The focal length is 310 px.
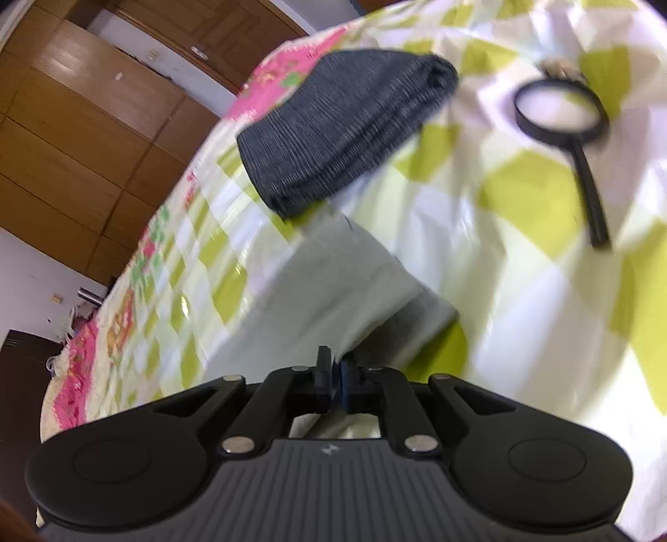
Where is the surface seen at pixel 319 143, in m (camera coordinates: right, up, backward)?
(-0.009, 0.128, -0.268)

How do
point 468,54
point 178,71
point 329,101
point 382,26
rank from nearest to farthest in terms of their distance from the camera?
point 468,54, point 329,101, point 382,26, point 178,71

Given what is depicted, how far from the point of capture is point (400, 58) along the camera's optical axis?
24.1cm

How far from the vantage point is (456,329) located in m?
0.140

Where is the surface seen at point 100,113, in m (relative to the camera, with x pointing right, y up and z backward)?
(-1.622, 1.199, -1.522)

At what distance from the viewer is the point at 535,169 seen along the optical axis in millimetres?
133

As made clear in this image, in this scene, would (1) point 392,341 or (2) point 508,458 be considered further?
(1) point 392,341

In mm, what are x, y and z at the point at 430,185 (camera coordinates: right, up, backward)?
(67, 65, -194)

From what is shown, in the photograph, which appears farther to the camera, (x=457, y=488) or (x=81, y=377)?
(x=81, y=377)

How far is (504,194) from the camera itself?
141 millimetres

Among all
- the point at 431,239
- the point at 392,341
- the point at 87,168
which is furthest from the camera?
the point at 87,168

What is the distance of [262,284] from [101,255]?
2.505 metres

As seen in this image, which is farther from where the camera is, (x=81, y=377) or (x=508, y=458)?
(x=81, y=377)

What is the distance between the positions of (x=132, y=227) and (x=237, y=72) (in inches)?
63.04

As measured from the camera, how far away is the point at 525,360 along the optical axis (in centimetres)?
11.0

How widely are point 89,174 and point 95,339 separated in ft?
4.625

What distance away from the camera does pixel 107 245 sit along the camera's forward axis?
6.646 ft

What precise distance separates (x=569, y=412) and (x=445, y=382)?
6.5cm

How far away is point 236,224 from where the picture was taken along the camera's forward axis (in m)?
0.380

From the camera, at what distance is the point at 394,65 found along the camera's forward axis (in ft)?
0.793

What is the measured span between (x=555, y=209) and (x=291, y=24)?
3103 millimetres

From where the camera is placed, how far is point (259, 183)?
0.279 m

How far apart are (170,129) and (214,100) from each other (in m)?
0.648
